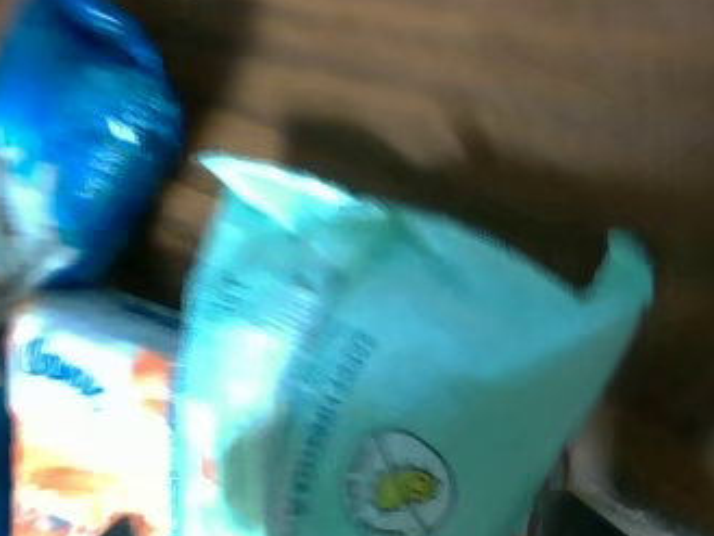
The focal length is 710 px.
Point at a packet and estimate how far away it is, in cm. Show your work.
Pixel: (402, 361)
Endpoints: (178, 422), (553, 464)
Span in the image = sqrt((553 - 178)^2 + (464 - 422)^2) = 377 px
Physical span: about 5.3 cm
Distance from the camera = focal length * physical span / span in the image = 710 * 5.3 / 377 = 10.0 cm
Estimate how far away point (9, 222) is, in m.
0.136
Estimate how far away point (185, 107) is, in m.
0.149
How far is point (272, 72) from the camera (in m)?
0.133
